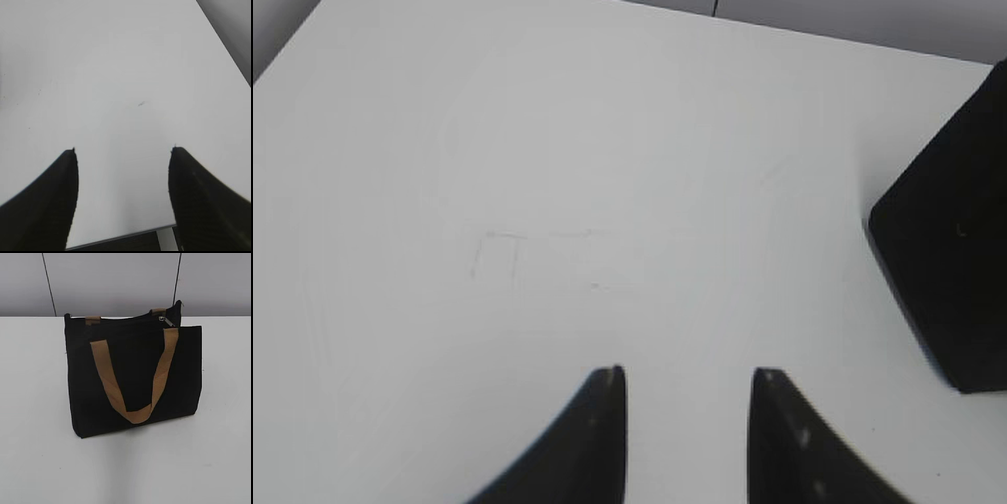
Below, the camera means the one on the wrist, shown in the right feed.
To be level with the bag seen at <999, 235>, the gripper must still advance 22.7 centimeters.
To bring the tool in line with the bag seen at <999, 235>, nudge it right.
